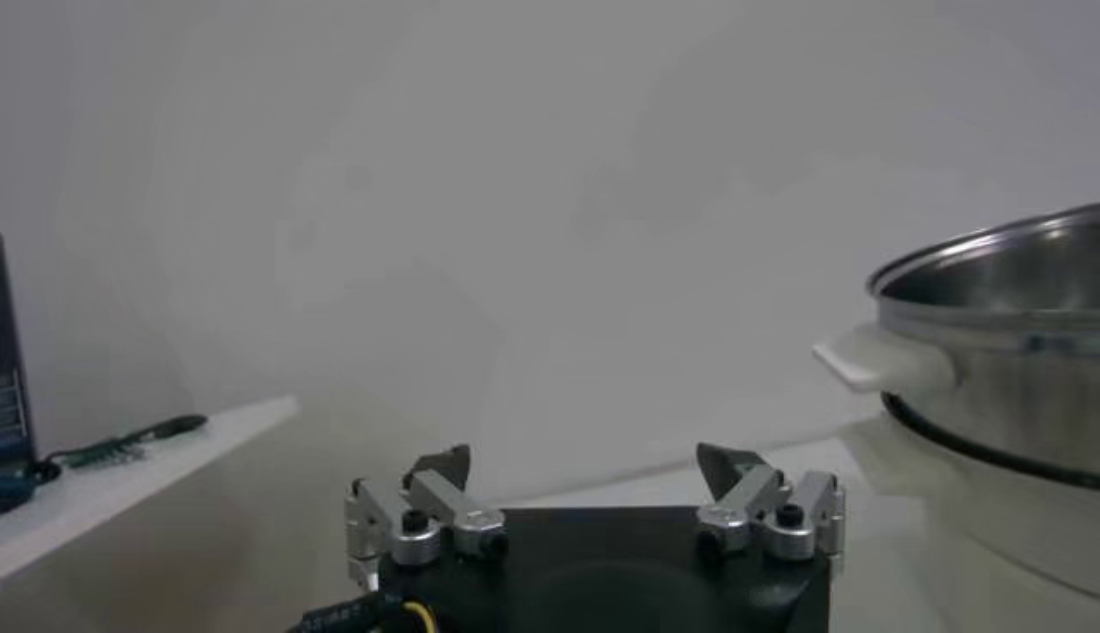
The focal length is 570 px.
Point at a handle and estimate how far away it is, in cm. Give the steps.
Position in the image: (877, 362)
Endpoints: (815, 356), (950, 362)
Span in the image = sqrt((950 - 815)^2 + (362 - 356)^2) = 135 px
Actual span ≈ 7.4 cm
Depth = focal length * actual span / span in the image = 570 * 7.4 / 135 = 31.2 cm
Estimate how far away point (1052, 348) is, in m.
0.219
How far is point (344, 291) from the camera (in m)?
0.691
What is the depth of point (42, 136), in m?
0.705
